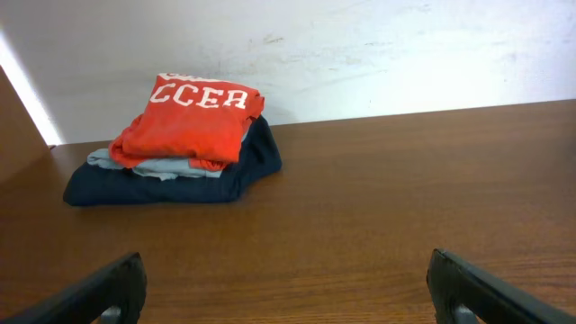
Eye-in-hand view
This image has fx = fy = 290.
end effector to the orange-red T-shirt seen at (201, 112) axial: 13.3 inches
the navy garment seen at (99, 185) L-R distance from jaws: Left: 10.6 inches
the navy garment seen at (99, 185) depth along approach from fingertips: 11.1 inches
the orange-red T-shirt seen at (201, 112) left/right of gripper: Left
